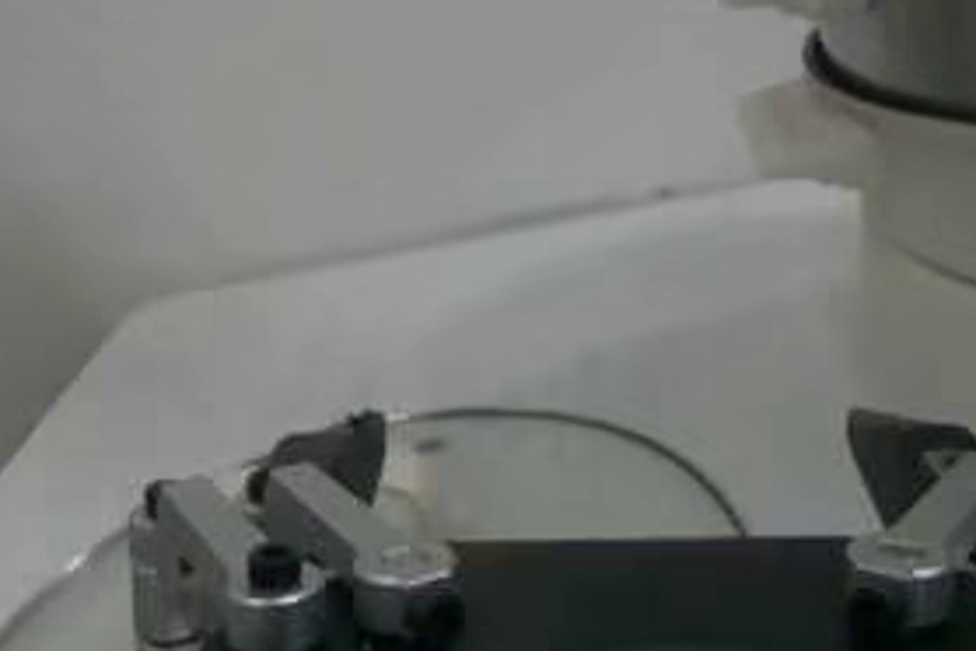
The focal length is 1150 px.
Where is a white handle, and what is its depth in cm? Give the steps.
Position in the image: (809, 145)
Endpoints: (803, 177), (815, 87)
Size in pixels = √((815 - 803)² + (177 - 87)²) = 91 px
Physical size ≈ 3.3 cm
Depth = focal length × physical size / size in pixels = 1150 × 3.3 / 91 = 41.7 cm
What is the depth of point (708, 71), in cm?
72.0
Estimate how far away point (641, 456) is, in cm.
46.5
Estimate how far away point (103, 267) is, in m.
0.763
